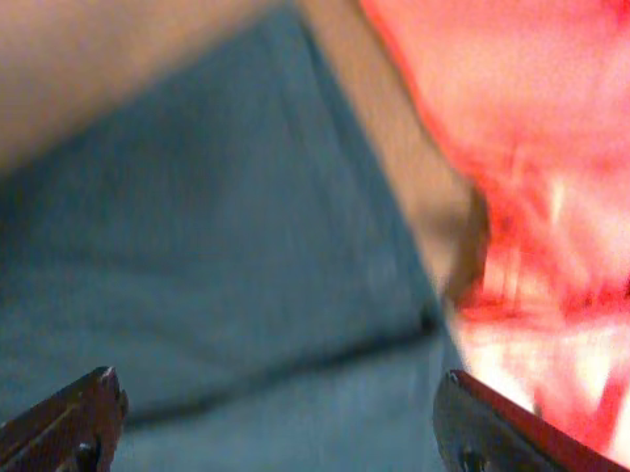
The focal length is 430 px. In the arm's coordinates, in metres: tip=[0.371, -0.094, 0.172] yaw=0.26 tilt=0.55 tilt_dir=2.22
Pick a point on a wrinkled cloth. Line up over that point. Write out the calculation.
Wrinkled cloth: pixel (190, 255)
Spot straight below the gripper: (342, 313)
Error right in the picture ≈ -0.104 m
Error up in the picture ≈ 0.036 m
Picture right, in the arm's axes = (cos(yaw), sin(yaw)) = (cos(0.26), sin(0.26)) = (0.966, 0.257)
Picture up, in the arm's axes = (-sin(yaw), cos(yaw)) = (-0.257, 0.966)
Move = error right × picture right + error up × picture up = -0.104 × (0.966, 0.257) + 0.036 × (-0.257, 0.966) = (-0.110, 0.008) m
Goal = tip + move = (0.371, -0.094) + (-0.110, 0.008) = (0.261, -0.086) m
Length of the move = √((-0.110)² + 0.008²) = 0.110 m
Already lined up (within 0.02 m)? 0.110 ≥ 0.02, so no
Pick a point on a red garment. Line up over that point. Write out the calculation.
Red garment: pixel (554, 83)
Spot straight below the gripper: (342, 313)
Error right in the picture ≈ 0.115 m
Error up in the picture ≈ 0.129 m
Picture right, in the arm's axes = (cos(yaw), sin(yaw)) = (cos(0.26), sin(0.26)) = (0.966, 0.257)
Picture up, in the arm's axes = (-sin(yaw), cos(yaw)) = (-0.257, 0.966)
Move = error right × picture right + error up × picture up = 0.115 × (0.966, 0.257) + 0.129 × (-0.257, 0.966) = (0.078, 0.154) m
Goal = tip + move = (0.371, -0.094) + (0.078, 0.154) = (0.449, 0.060) m
Length of the move = √(0.078² + 0.154²) = 0.173 m
Already lined up (within 0.02 m)? 0.173 ≥ 0.02, so no
